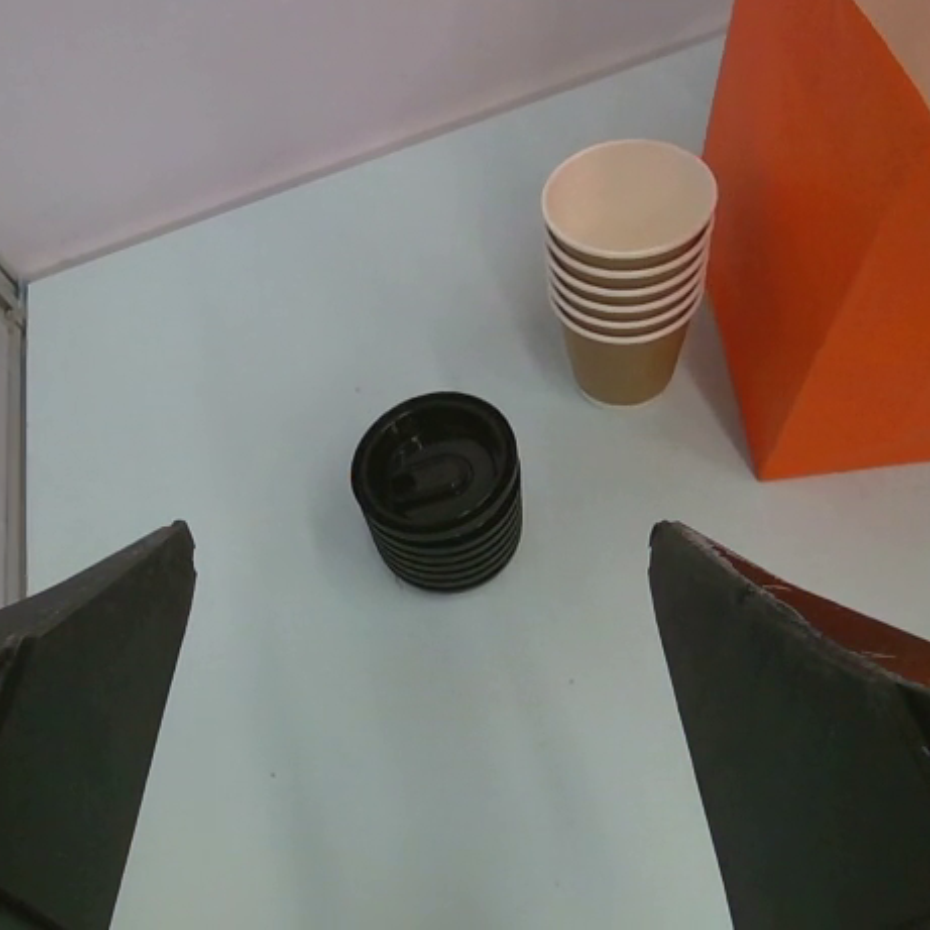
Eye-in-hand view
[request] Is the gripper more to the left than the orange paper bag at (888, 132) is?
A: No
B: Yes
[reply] B: Yes
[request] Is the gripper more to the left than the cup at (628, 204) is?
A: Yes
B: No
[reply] A: Yes
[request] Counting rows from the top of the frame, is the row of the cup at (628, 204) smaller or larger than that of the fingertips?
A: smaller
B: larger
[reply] A: smaller
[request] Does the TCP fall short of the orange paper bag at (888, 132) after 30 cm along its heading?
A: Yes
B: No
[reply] B: No
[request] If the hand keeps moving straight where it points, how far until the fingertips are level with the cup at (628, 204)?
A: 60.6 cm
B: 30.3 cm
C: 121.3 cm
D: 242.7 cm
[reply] B: 30.3 cm
